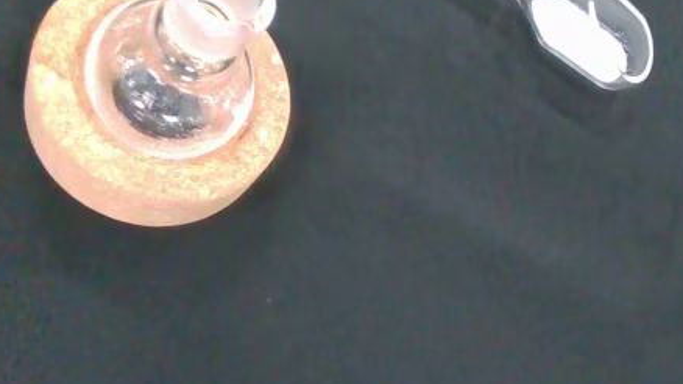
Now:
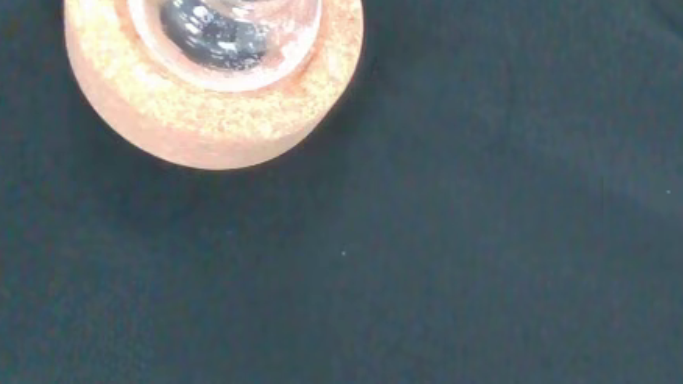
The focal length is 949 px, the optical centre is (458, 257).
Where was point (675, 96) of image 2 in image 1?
[561, 168]
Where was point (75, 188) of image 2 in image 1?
[30, 241]
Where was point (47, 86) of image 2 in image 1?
[7, 152]
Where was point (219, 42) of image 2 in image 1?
[163, 116]
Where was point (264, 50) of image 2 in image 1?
[203, 122]
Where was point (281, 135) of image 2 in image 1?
[217, 196]
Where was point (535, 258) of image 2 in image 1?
[439, 306]
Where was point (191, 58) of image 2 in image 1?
[138, 130]
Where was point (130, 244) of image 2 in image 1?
[77, 291]
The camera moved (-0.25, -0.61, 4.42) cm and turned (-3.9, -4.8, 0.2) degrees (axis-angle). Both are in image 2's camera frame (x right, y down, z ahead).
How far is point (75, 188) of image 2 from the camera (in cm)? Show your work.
In image 1: (30, 241)
Lens distortion: small
Corrected for the turn = (30, 241) rotated by (3.9, 4.8, -0.2) degrees = (121, 179)
Parallax in x = 121 − 75 = 46 px
Pixels from centre = 121 − 458 = -337 px
Depth = (focal length × move right − pixels from centre × move ahead) ÷ parallax = (949 × (-0.25) − (-337) × 4.42) ÷ 46 = (-237.25 − (-1489.54)) ÷ 46 = 1252.29 ÷ 46 = 27.2 cm
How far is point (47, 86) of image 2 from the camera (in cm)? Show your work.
In image 1: (7, 152)
Lens distortion: small
Corrected for the turn = (7, 152) rotated by (3.9, 4.8, -0.2) degrees = (97, 92)
Parallax in x = 97 − 47 = 50 px
Pixels from centre = 97 − 458 = -361 px
Depth = (focal length × move right − pixels from centre × move ahead) ÷ parallax = (949 × (-0.25) − (-361) × 4.42) ÷ 50 = (-237.25 − (-1595.62)) ÷ 50 = 1358.37 ÷ 50 = 27.2 cm
